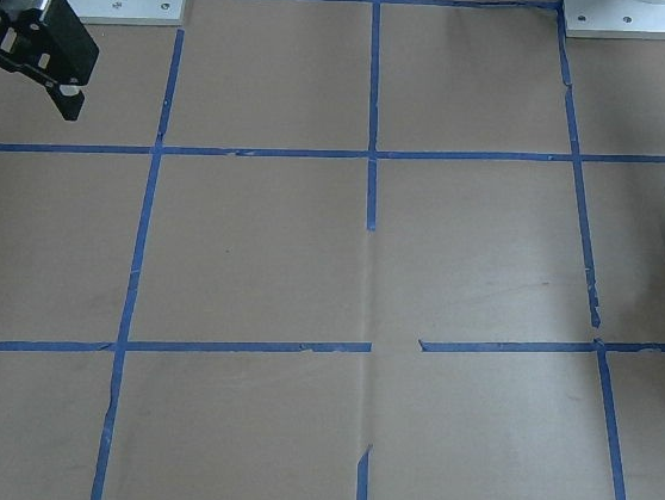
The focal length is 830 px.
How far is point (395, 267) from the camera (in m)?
0.900
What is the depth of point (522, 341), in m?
0.863
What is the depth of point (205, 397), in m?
0.822
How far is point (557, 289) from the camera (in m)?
0.898
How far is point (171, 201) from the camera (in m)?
0.931
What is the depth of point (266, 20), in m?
1.062
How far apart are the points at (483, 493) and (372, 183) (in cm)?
36.3
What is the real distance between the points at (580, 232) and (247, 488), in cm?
44.3
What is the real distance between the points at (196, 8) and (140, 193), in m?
0.280
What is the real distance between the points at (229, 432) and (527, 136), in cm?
47.5
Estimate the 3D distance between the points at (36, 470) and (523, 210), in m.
0.559
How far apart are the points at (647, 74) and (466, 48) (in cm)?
23.2
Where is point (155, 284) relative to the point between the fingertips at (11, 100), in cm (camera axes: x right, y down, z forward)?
-0.5, 14.8, 30.7
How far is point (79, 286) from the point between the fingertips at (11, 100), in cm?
34.8
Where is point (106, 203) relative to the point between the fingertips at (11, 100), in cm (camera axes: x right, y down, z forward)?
-7.5, 6.1, 35.4
